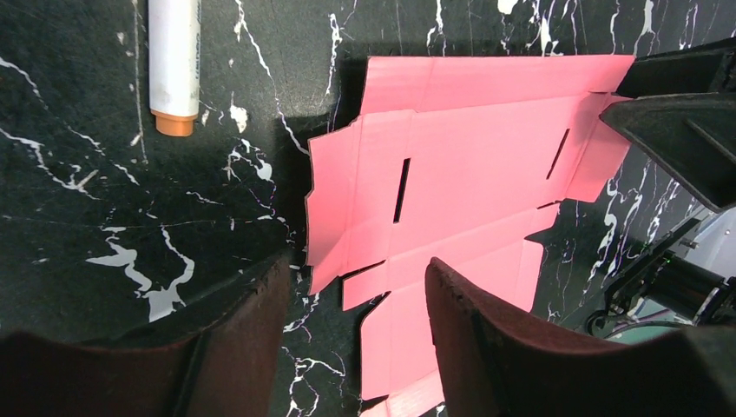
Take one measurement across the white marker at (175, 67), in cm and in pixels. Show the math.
Physical size ≈ 1.3 cm
Endpoints: (148, 68), (197, 67)
Apparent size = √((197 − 148)² + (68 − 67)²) = 49 px
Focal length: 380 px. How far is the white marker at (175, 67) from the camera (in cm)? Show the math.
Depth = focal length × physical size ÷ apparent size = 380 × 1.3 ÷ 49 = 10.1 cm
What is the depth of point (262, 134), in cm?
13.4
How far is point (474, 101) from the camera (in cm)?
16.8
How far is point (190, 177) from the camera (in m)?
0.13
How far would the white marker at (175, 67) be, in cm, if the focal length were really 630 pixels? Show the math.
Depth = focal length × physical size ÷ apparent size = 630 × 1.3 ÷ 49 = 16.7 cm
